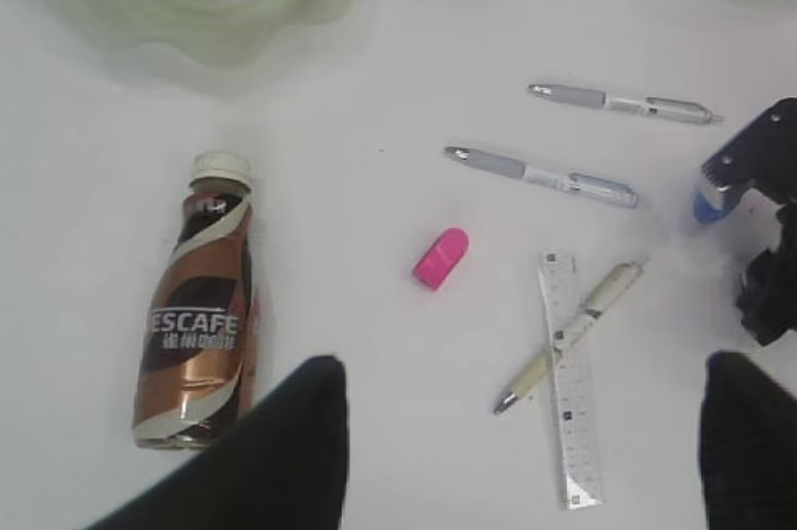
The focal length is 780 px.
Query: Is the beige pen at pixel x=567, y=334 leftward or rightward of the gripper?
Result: right
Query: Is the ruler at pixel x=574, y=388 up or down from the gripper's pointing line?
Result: down
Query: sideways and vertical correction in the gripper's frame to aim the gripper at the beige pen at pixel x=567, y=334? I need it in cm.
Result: right 3.1cm / down 18.6cm
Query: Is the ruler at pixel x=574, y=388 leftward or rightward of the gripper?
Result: right
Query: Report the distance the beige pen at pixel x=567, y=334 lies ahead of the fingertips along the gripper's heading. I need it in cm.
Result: 33.6cm
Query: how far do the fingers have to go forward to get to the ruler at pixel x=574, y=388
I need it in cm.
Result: 31.9cm
